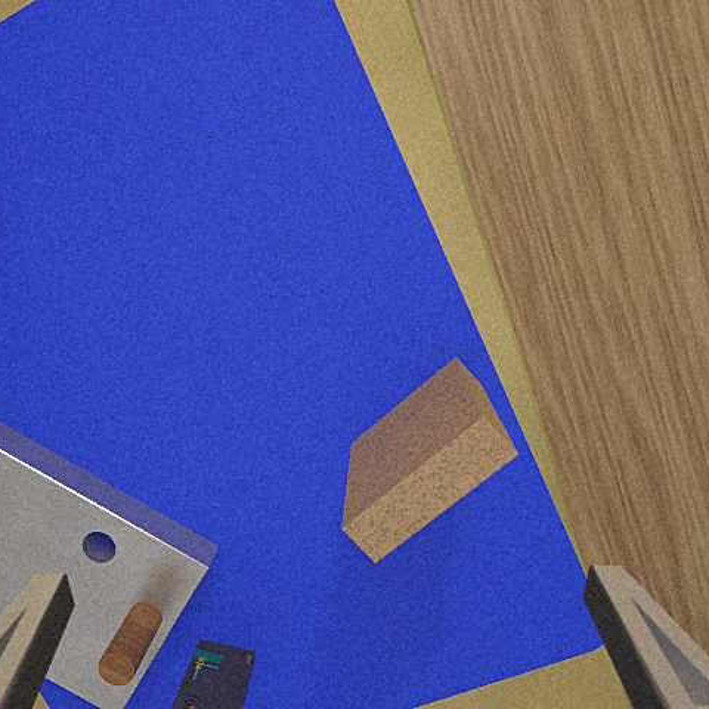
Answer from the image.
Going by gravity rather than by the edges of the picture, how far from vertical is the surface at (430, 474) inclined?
89 degrees

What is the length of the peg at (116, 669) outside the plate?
39 millimetres

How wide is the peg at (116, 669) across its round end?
18 millimetres

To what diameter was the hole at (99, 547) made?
18 millimetres

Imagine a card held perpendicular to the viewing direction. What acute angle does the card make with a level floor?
14 degrees

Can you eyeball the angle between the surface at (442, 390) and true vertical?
0 degrees

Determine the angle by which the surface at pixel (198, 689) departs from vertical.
0 degrees

